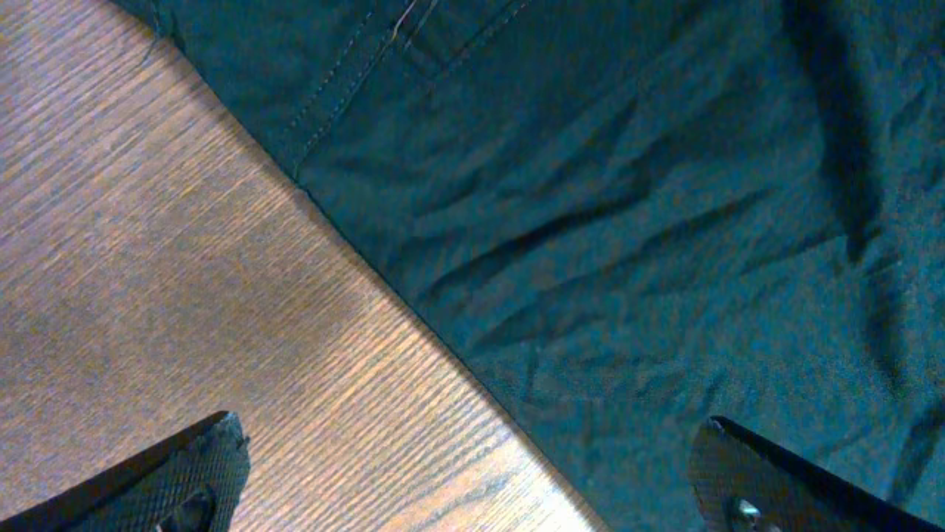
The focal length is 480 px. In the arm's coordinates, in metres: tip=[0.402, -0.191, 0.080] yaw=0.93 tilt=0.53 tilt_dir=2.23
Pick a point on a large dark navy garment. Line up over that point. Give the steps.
Large dark navy garment: pixel (628, 179)
Going straight down, the gripper lands at: (432, 373)
Error right in the image ~ 0.083 m
Error up in the image ~ 0.081 m
Image right, in the arm's axes = (cos(yaw), sin(yaw)) = (cos(0.93), sin(0.93)) = (0.598, 0.802)
Image up, in the arm's axes = (-sin(yaw), cos(yaw)) = (-0.802, 0.598)
Move = error right * image right + error up * image up = 0.083 * (0.598, 0.802) + 0.081 * (-0.802, 0.598) = (-0.015, 0.115) m
New position = tip + move = (0.402, -0.191) + (-0.015, 0.115) = (0.387, -0.076) m
Distance to move = sqrt((-0.015)**2 + 0.115**2) = 0.116 m
Lined up before moving (within 0.02 m)? 0.116 >= 0.02, so no
